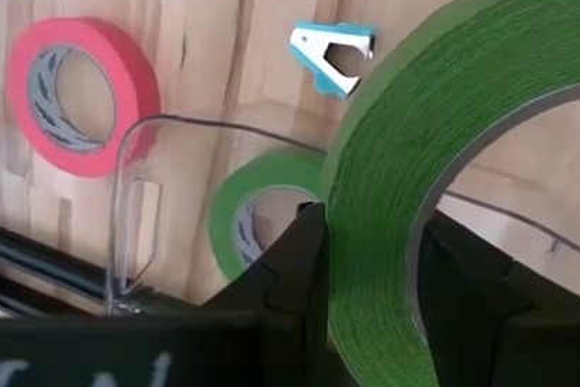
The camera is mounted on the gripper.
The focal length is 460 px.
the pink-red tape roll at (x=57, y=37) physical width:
11cm
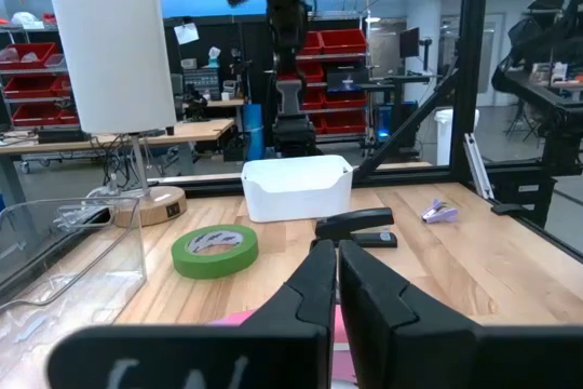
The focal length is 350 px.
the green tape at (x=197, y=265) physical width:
11cm
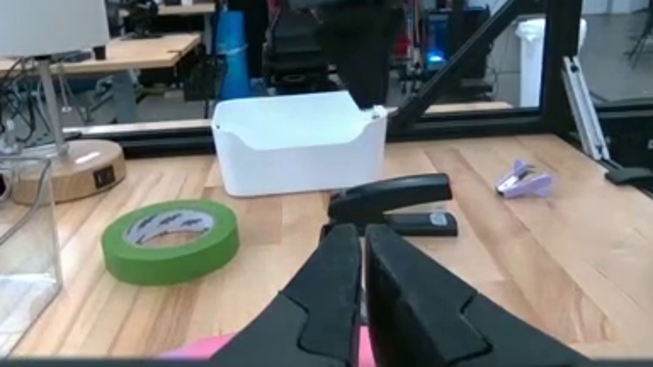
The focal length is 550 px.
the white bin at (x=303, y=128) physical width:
18cm
